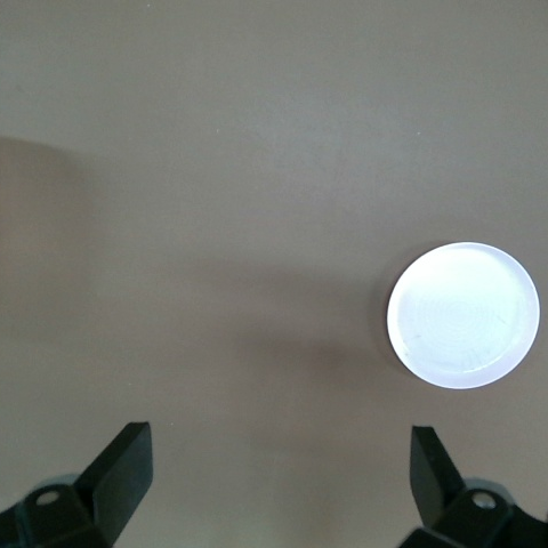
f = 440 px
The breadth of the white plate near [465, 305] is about 18.5 cm.
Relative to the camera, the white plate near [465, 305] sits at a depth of 55.3 cm.
